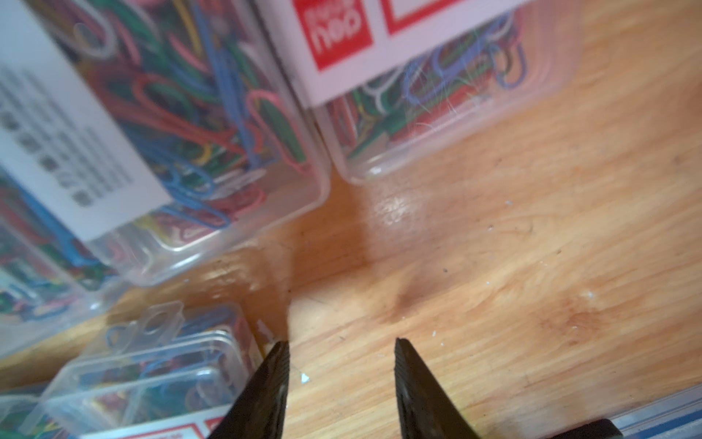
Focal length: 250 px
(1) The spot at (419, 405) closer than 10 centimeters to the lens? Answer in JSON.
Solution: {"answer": true}
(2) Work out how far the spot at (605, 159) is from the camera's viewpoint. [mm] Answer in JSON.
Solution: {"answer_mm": 85}
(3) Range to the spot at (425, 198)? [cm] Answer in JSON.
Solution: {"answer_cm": 8.2}
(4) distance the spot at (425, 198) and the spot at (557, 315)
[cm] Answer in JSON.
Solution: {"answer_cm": 9.6}
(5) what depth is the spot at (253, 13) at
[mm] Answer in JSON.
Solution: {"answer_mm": 41}
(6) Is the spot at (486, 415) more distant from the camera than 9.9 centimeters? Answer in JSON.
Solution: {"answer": true}
